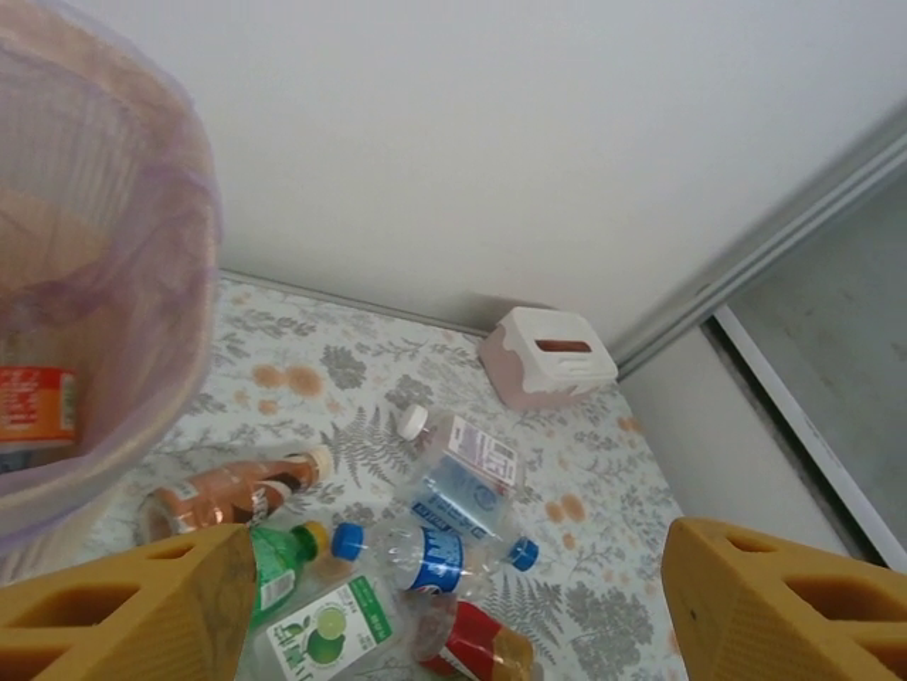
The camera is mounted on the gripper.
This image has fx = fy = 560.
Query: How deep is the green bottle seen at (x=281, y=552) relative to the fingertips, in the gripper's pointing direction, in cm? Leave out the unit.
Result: 24.0
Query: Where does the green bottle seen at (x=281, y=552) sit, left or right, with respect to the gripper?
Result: left
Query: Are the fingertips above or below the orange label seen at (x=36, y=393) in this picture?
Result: below
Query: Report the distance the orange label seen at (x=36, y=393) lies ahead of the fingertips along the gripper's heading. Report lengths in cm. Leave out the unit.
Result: 19.2
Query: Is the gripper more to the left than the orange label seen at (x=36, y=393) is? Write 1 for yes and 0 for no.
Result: 0
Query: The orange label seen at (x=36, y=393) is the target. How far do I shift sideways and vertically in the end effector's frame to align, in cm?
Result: left by 23.2 and down by 8.6
